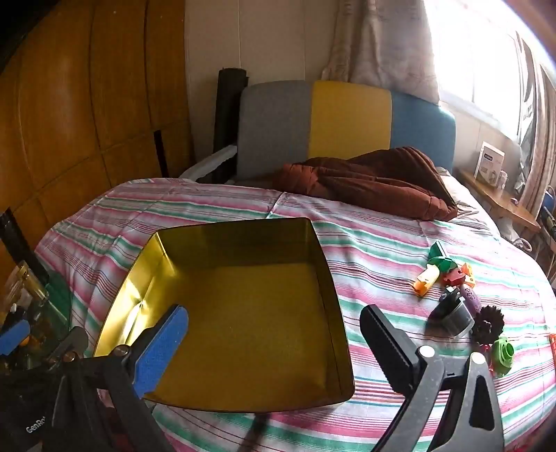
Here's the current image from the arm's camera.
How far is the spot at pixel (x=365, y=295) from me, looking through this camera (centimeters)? 27.8 centimeters
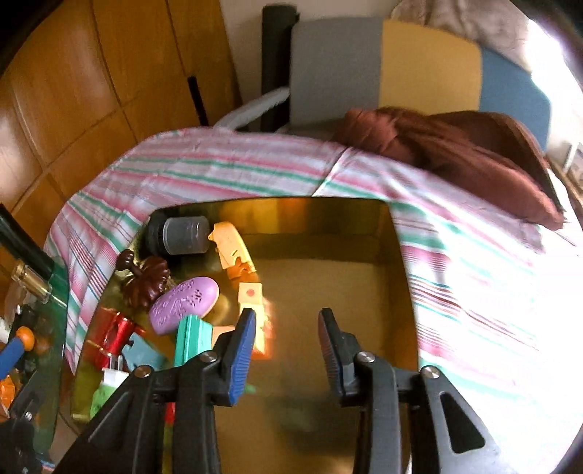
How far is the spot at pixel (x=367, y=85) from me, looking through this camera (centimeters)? 60.3 centimeters
